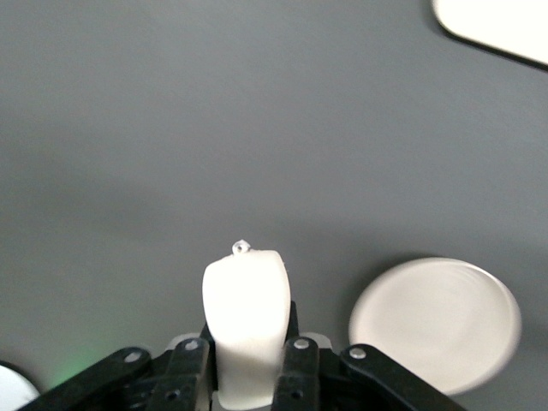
Query: i need the depth for point (45,330)
Answer in cm. Answer in JSON.
Result: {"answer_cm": 47.1}
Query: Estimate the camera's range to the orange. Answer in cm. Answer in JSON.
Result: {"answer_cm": null}
Query: Which one is more in the foreground, the white oblong bun or point (442,155)? Answer in JSON.
Result: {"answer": "white oblong bun"}
